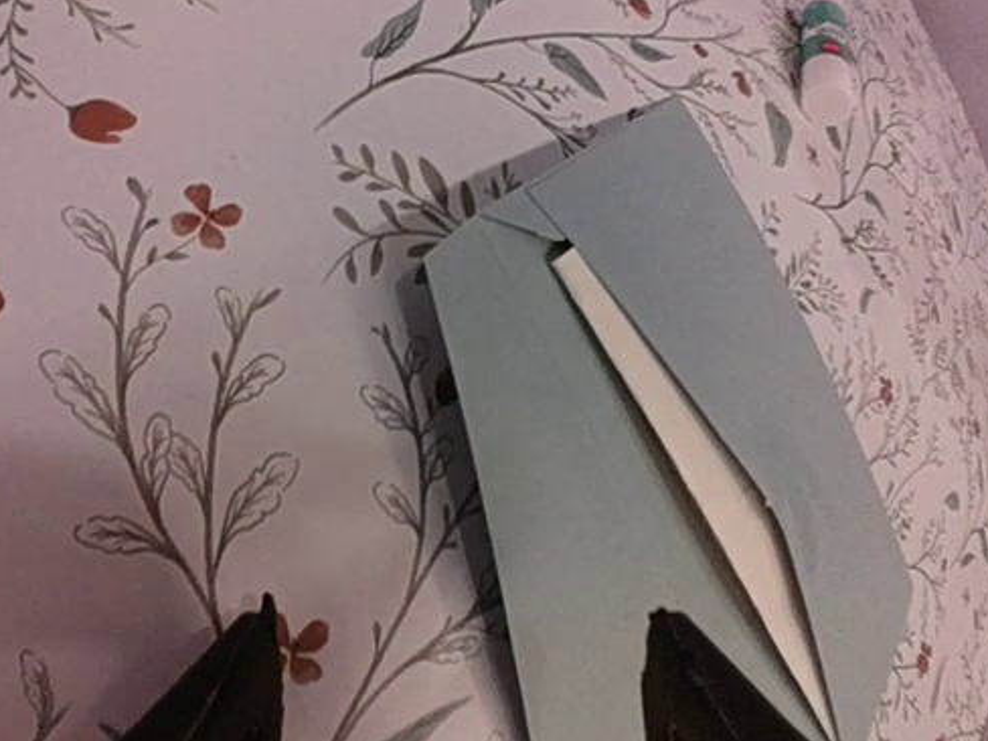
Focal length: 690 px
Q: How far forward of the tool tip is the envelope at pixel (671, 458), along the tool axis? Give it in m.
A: Estimated 0.058 metres.
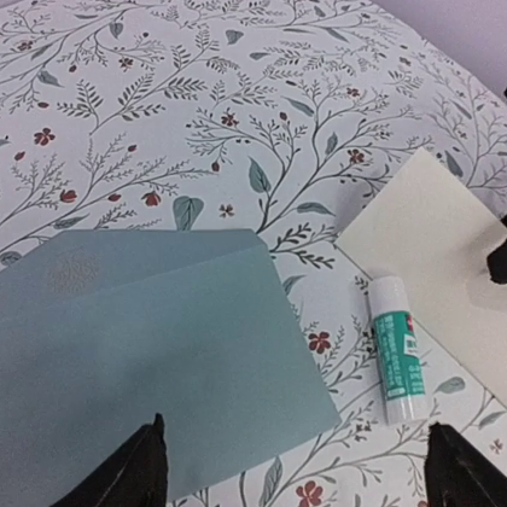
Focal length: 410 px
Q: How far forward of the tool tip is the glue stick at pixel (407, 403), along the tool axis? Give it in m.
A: Estimated 0.086 metres.
